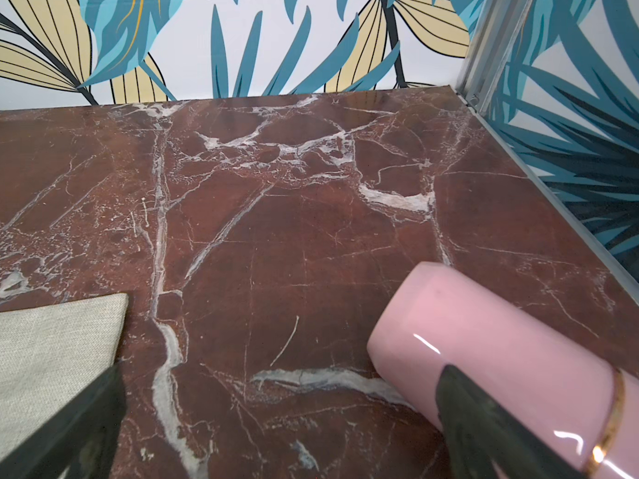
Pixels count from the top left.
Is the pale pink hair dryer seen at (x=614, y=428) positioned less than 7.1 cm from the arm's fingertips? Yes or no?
no

